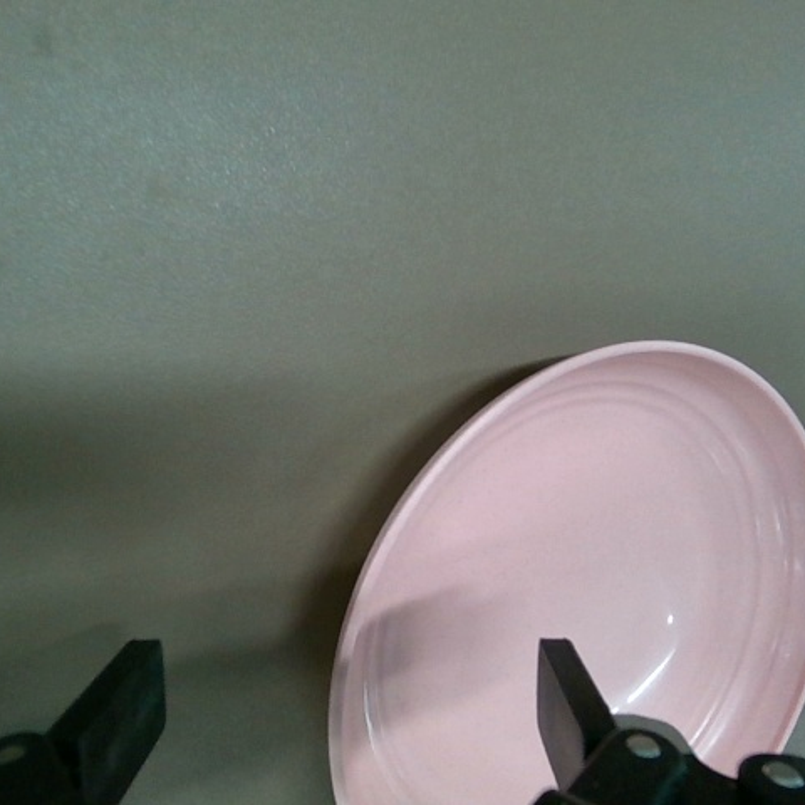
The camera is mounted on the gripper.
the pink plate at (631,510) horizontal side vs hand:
right
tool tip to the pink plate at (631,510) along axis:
60 millimeters
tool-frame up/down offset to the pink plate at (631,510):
up by 23 millimeters
